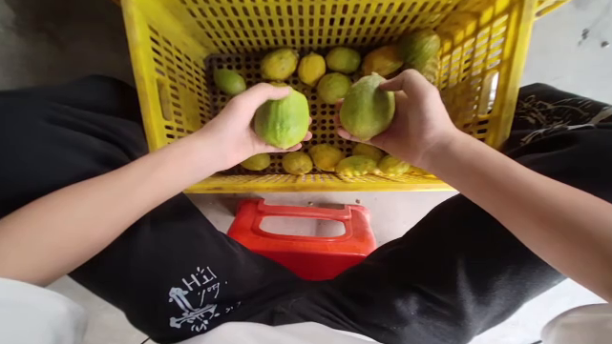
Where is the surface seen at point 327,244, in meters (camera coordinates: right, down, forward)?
(0.036, 0.157, 0.458)

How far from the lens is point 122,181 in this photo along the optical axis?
0.236 metres

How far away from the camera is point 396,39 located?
59.3 centimetres

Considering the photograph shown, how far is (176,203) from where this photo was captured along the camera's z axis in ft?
1.077

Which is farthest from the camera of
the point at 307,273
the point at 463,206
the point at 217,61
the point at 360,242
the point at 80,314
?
the point at 217,61

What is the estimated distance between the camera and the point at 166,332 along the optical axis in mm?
283

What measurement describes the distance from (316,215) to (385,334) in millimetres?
350

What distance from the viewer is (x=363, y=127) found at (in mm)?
314

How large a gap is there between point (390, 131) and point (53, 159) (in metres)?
0.301

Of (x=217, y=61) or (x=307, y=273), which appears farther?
(x=217, y=61)

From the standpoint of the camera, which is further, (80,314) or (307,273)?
(307,273)

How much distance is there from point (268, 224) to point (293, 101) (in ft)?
1.510

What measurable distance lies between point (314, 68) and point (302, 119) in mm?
345

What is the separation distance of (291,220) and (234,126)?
1.544ft

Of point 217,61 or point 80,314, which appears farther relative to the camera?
point 217,61

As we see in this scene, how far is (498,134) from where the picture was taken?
1.388ft

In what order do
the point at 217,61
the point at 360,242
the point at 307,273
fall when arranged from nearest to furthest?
1. the point at 307,273
2. the point at 360,242
3. the point at 217,61

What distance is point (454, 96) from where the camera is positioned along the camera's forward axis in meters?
0.555

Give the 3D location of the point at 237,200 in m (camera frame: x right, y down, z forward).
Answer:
(-0.170, 0.097, 0.725)

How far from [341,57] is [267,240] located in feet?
1.487

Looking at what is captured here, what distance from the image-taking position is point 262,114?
1.028 ft

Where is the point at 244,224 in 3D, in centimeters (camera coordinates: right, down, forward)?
(-11.4, 13.0, 53.5)

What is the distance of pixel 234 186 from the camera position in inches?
17.19
